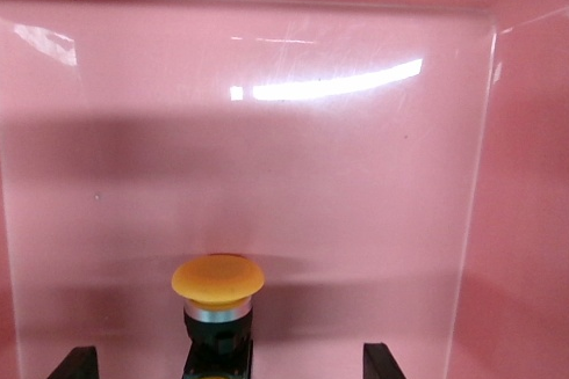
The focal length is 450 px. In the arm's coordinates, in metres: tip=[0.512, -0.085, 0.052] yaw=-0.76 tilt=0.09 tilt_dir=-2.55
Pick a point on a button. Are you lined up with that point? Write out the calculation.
Button: pixel (217, 363)
Going straight down, the gripper lands at: (234, 323)
Error right in the image ≈ -0.008 m
Error up in the image ≈ -0.018 m
Image right, in the arm's axes = (cos(yaw), sin(yaw)) = (cos(-0.76), sin(-0.76)) = (0.725, -0.689)
Image up, in the arm's axes = (-sin(yaw), cos(yaw)) = (0.689, 0.725)
Move = error right * image right + error up * image up = -0.008 * (0.725, -0.689) + (-0.018) * (0.689, 0.725) = (-0.018, -0.008) m
New position = tip + move = (0.512, -0.085) + (-0.018, -0.008) = (0.494, -0.093) m
Length of the move = sqrt((-0.018)^2 + (-0.008)^2) = 0.01970 m
Lined up (within 0.02 m)? 0.01970 < 0.02, so yes
